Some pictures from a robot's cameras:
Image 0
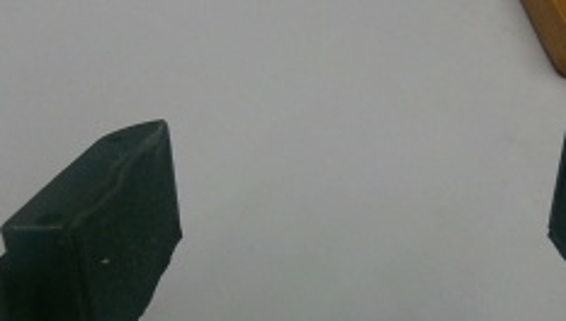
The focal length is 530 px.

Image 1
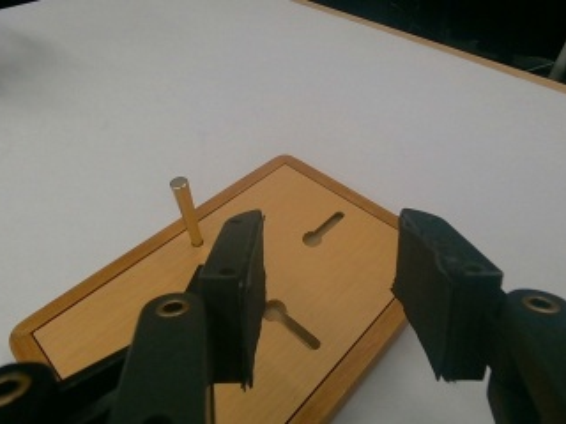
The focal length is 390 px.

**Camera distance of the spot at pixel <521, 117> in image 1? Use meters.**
about 0.308 metres

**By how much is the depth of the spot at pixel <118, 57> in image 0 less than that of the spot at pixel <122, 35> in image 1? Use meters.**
0.185 metres

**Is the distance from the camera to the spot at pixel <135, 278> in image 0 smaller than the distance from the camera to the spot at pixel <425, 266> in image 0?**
yes

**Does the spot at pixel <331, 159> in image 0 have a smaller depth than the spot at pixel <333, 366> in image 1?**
no

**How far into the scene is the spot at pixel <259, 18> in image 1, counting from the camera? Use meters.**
about 0.476 metres

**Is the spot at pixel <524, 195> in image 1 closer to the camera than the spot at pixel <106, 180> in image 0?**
no

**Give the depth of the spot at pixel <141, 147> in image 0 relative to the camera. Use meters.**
about 0.094 metres

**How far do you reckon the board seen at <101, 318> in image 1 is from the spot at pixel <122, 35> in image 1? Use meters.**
about 0.369 metres

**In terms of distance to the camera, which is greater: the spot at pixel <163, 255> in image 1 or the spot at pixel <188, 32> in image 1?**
the spot at pixel <188, 32> in image 1

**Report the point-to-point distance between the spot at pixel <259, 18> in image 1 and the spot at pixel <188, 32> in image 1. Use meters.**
about 0.091 metres

